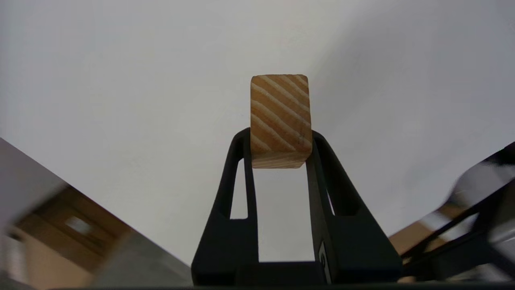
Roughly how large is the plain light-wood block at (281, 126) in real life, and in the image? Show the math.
Physical size ≈ 4.4 cm
Endpoints: (281, 74), (281, 168)
Apparent size = 168 − 74 = 94 px
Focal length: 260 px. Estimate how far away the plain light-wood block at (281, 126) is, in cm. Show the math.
Distance from the camera = focal length × physical size / apparent size = 260 × 4.4 / 94 = 12.2 cm
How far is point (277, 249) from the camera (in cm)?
41.6
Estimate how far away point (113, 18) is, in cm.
30.0
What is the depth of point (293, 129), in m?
0.110
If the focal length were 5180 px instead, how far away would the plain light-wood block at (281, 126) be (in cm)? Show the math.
Distance from the camera = focal length × physical size / apparent size = 5180 × 4.4 / 94 = 242.5 cm
